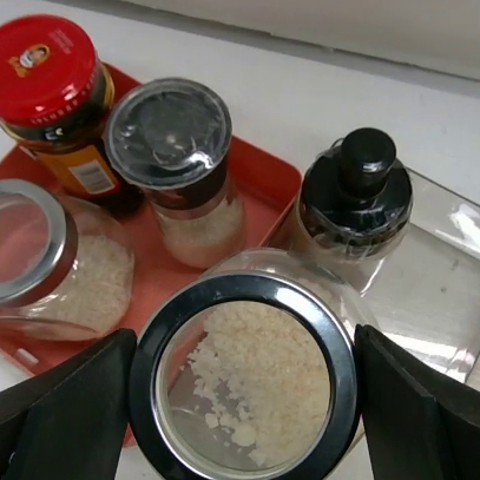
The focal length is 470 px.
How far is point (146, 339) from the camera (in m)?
0.138
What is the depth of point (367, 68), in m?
0.403
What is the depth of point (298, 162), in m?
0.368
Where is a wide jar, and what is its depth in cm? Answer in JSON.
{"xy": [39, 262], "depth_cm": 23.6}
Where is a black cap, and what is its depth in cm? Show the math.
Position in the image: (369, 150)
Edge pixels: (368, 127), (368, 197)
Apparent size = 197 - 127 = 70 px
Physical size ~ 3.2 cm
Depth = focal length * physical size / apparent size = 470 * 3.2 / 70 = 21.5 cm
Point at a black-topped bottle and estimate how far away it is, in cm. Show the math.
Position in the image: (353, 208)
Edge pixels: (308, 172), (404, 231)
Apparent size = sqrt((404 - 308)**2 + (231 - 172)**2) = 113 px
Physical size ~ 5.8 cm
Depth = focal length * physical size / apparent size = 470 * 5.8 / 113 = 24.1 cm
